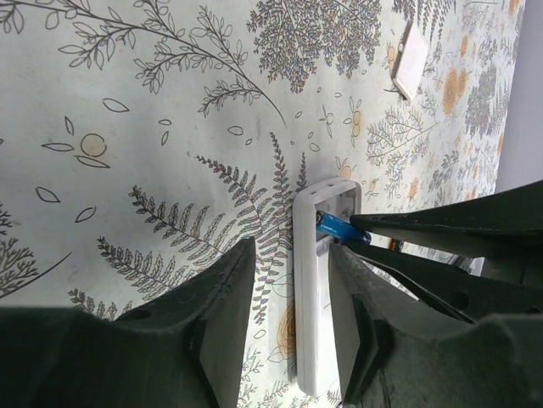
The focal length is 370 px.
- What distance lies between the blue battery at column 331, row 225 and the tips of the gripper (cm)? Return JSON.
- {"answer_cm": 5.3}
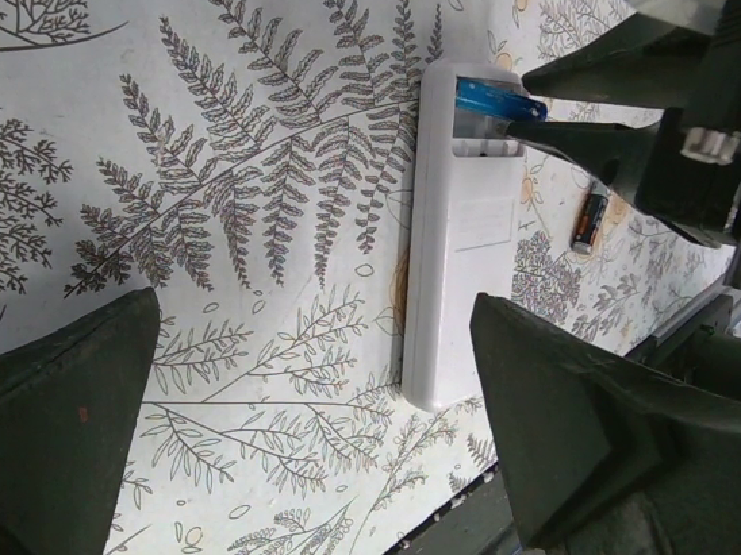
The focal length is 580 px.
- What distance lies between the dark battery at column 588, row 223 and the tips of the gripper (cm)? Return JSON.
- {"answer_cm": 22.1}
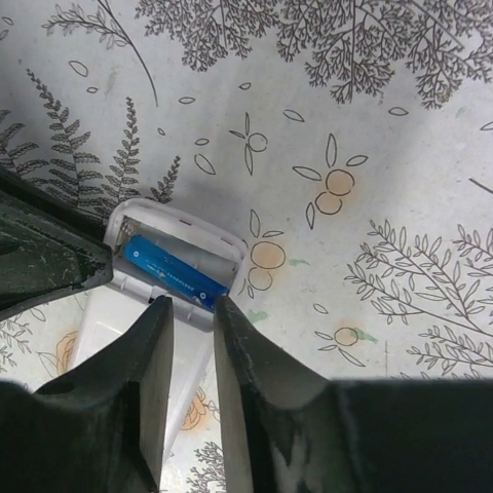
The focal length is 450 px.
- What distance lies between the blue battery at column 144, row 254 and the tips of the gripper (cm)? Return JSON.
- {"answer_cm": 2.9}
